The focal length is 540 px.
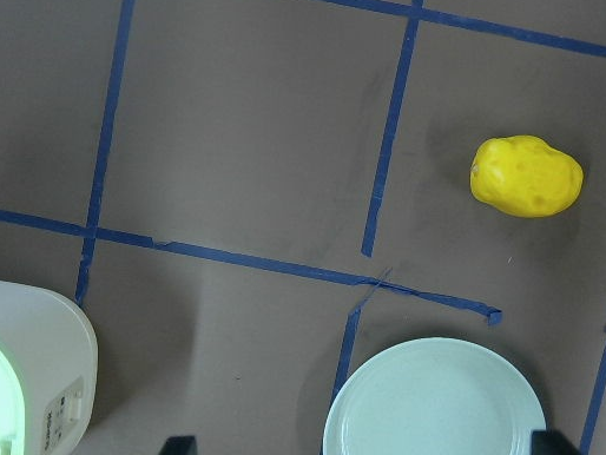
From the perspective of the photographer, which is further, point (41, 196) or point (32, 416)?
point (41, 196)

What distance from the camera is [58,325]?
424 millimetres

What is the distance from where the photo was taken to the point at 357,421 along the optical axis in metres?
0.488

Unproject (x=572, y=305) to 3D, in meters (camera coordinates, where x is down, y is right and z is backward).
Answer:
(0.072, 0.246, -0.486)

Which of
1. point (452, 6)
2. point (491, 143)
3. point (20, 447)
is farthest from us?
point (452, 6)

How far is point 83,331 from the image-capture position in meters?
0.456

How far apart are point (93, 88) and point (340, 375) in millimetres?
335

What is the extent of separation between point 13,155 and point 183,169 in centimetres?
14.9

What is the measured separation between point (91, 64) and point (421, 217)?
317mm

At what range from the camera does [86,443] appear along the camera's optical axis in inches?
19.91

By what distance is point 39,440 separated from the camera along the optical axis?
1.193ft

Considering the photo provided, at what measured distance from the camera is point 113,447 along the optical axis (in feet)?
1.657

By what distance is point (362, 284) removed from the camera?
48.9 cm

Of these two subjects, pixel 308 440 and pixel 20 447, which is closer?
pixel 20 447

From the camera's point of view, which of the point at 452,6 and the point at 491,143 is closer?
the point at 491,143

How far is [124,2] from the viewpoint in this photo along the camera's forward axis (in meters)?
0.478

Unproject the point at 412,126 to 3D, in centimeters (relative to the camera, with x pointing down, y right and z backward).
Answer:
(-8.9, 9.6, -47.9)

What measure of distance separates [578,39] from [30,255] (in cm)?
52.0

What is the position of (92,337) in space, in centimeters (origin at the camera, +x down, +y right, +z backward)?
(9.4, -17.9, -46.8)

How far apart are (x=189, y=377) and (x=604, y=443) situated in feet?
1.287

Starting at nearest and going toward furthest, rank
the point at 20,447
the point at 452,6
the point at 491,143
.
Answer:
1. the point at 20,447
2. the point at 491,143
3. the point at 452,6

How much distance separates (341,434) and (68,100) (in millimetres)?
381

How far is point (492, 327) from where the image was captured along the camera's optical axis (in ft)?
1.605
